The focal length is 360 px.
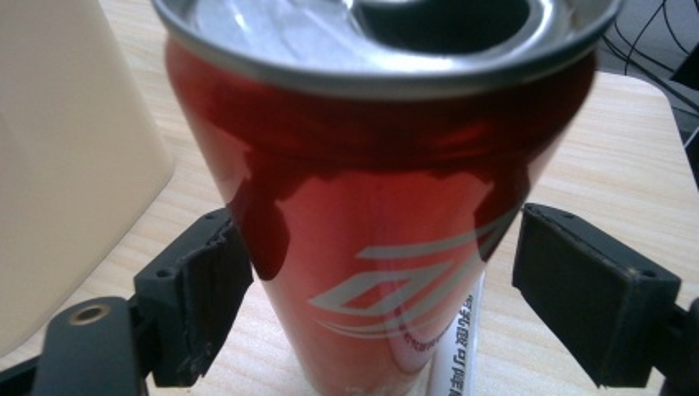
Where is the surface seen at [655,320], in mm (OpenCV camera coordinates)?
(54, 21, 63)

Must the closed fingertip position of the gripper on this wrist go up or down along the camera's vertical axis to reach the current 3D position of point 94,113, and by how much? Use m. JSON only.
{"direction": "up", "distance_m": 0.046}

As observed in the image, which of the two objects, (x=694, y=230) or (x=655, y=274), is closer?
(x=655, y=274)

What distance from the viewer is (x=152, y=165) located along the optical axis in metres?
0.199

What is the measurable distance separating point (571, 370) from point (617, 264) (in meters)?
0.113

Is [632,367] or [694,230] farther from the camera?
[694,230]

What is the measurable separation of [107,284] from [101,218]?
0.033 metres

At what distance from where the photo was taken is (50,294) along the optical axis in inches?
6.37

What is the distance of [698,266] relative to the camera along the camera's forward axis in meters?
0.180

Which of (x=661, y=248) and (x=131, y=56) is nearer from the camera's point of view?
(x=661, y=248)

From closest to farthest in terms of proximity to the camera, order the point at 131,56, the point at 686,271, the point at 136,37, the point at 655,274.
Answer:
the point at 655,274
the point at 686,271
the point at 131,56
the point at 136,37

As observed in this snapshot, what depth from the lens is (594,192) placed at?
20.9 cm

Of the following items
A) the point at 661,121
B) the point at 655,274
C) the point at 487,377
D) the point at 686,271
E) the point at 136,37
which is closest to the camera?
the point at 655,274

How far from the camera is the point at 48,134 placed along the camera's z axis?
14.0 cm

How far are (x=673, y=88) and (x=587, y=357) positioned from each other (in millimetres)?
1775

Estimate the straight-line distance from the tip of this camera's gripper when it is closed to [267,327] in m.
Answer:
0.084

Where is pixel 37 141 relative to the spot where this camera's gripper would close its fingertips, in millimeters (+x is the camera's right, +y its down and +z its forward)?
(-128, -31, 24)

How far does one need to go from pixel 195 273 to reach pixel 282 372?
101 millimetres

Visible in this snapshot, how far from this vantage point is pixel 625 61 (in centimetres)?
145.1

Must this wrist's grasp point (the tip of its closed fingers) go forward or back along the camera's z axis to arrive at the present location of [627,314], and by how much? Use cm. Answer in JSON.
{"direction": "back", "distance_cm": 5.0}

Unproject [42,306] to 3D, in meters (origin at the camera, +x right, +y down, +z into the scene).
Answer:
(-0.137, 0.048, 0.159)

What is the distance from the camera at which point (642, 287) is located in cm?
6.1

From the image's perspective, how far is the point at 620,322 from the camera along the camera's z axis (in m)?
0.063

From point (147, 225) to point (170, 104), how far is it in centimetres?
11.0

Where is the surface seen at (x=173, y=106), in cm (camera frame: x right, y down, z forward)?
(-12.9, -6.9, 26.4)

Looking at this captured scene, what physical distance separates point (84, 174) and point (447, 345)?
17.7 cm

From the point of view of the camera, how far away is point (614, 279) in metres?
0.065
